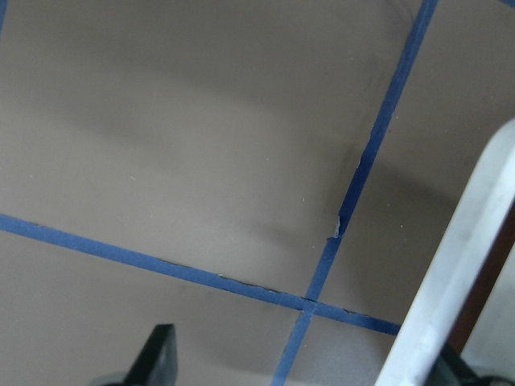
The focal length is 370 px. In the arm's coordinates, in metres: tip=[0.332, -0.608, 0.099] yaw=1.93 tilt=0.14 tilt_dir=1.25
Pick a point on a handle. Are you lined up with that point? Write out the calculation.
Handle: at (458, 256)
Spot straight below the gripper: (261, 251)
Error right in the picture ~ 0.066 m
Error up in the picture ~ 0.035 m
Picture right, in the arm's axes = (cos(yaw), sin(yaw)) = (cos(1.93), sin(1.93)) = (-0.352, 0.936)
Picture up, in the arm's axes = (-sin(yaw), cos(yaw)) = (-0.936, -0.352)
Move = error right * picture right + error up * picture up = 0.066 * (-0.352, 0.936) + 0.035 * (-0.936, -0.352) = (-0.056, 0.049) m
Goal = tip + move = (0.332, -0.608) + (-0.056, 0.049) = (0.276, -0.559) m
Length of the move = sqrt((-0.056)**2 + 0.049**2) = 0.074 m
Lined up (within 0.02 m)? 0.074 >= 0.02, so no
